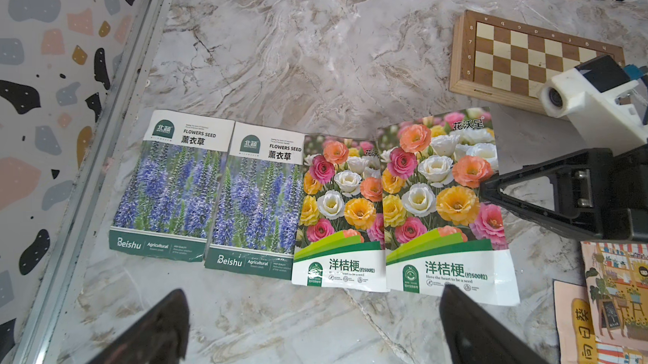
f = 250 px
Prompt: If the mixed-flower packet at column 341, row 231 and the flower packet at column 445, row 242 swapped places, which one would move rightward in the picture, the flower packet at column 445, row 242 or the mixed-flower packet at column 341, row 231?
(A) the mixed-flower packet (B) the flower packet
Response: A

Prompt: On the horizontal interval spanning the centers of the flower packet at column 445, row 242 and the mixed-flower packet at column 341, row 231, which end, right or left, is the flower packet at column 445, row 242 at?
(A) left (B) right
Response: B

Prompt: Which half of the picture would contain the wooden chessboard at column 508, row 55, left or right, after a flip that keeps the top and bottom edges where they are?
(A) right (B) left
Response: B

